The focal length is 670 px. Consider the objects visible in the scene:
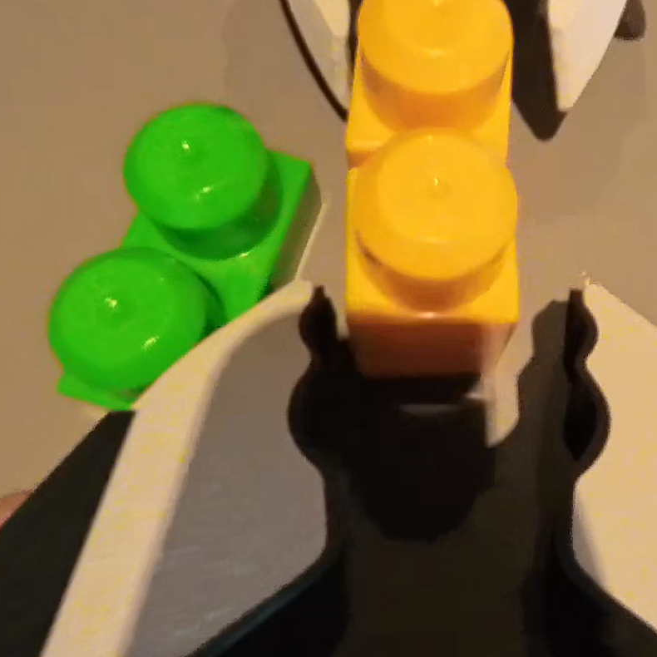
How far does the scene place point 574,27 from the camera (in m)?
0.13

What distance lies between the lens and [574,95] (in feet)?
0.47

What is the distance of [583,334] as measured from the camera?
0.362 ft

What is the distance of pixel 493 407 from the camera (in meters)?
0.15

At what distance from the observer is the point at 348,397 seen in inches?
6.05
